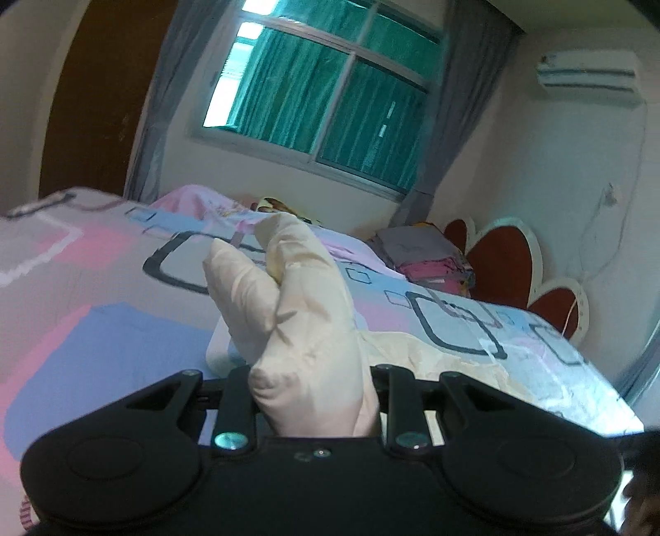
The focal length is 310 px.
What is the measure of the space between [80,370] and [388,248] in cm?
178.3

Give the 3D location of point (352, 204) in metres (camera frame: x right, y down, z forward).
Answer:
(0.169, -0.551, 2.123)

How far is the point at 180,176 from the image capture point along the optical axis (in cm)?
178.3

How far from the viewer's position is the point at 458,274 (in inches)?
66.41

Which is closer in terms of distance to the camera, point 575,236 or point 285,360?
point 285,360

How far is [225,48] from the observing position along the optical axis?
4.930 feet

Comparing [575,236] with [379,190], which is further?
[379,190]

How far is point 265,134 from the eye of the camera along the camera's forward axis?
1.882 m

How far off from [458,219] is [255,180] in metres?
1.494

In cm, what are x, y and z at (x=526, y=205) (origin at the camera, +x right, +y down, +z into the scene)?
(124.9, -48.8, 161.0)

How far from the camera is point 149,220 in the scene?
63.3 centimetres

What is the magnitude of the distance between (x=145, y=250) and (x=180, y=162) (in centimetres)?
156.0

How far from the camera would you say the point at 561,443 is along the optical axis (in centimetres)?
4.9

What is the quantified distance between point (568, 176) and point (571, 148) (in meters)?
0.193

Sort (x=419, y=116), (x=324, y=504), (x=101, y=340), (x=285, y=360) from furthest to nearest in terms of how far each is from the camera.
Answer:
1. (x=419, y=116)
2. (x=101, y=340)
3. (x=285, y=360)
4. (x=324, y=504)

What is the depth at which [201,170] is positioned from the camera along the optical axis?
1.803 m

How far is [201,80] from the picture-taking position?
1.554 m

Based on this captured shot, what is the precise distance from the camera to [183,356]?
34.0 centimetres

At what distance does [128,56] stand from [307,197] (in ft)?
5.449

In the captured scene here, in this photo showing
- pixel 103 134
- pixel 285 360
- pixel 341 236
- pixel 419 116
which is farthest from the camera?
pixel 419 116

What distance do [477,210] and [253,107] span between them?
5.729 feet

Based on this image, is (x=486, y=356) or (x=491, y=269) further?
(x=491, y=269)

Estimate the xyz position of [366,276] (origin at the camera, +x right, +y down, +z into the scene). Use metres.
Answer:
(0.105, -0.015, 0.835)
